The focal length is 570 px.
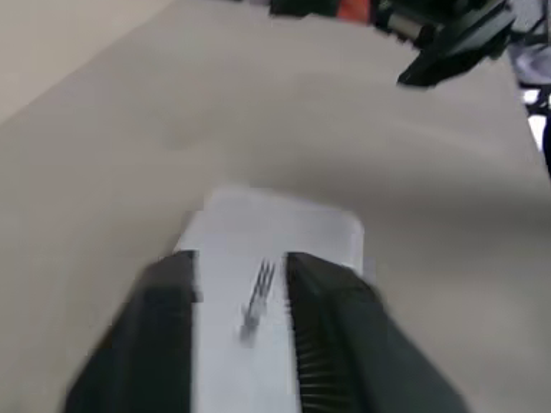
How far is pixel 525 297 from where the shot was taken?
0.998 feet

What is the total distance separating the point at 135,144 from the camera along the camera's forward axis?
1.197ft

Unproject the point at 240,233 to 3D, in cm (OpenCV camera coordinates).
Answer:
(-1.8, 1.3, 28.6)

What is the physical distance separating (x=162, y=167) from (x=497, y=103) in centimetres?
34.4

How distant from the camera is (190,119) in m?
0.406

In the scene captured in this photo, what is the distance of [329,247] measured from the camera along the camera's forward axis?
0.968 feet

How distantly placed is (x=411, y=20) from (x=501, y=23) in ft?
0.147

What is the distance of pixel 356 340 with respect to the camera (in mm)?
70

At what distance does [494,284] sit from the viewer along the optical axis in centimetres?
30.8

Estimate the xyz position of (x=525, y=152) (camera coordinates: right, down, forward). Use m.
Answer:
(0.191, -0.041, 0.466)

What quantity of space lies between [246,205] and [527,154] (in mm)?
263

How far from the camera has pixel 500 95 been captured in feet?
1.862

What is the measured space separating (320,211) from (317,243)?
30 millimetres

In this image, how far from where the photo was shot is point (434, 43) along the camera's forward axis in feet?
0.859

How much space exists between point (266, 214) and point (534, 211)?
188 mm

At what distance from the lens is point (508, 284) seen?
0.311m

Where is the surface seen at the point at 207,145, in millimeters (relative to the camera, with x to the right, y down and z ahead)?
(-46, -41, 376)
